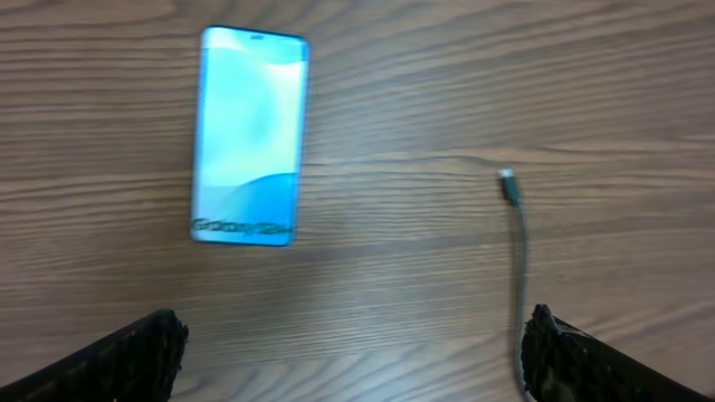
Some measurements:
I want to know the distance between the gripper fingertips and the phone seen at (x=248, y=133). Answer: 20.7 cm
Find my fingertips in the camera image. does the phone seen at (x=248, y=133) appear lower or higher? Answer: higher
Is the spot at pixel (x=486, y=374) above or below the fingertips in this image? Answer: below
